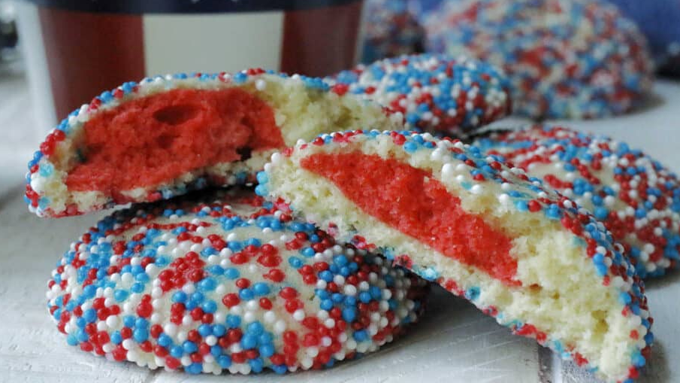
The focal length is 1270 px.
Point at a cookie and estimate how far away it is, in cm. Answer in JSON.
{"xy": [225, 292], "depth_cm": 19.2}
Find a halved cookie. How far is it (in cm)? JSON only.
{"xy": [182, 137], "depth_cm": 21.1}
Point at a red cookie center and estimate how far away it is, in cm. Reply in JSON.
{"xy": [418, 209], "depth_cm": 19.6}
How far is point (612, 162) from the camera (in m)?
0.237
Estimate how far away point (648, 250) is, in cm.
22.5
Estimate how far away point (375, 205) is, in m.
0.196
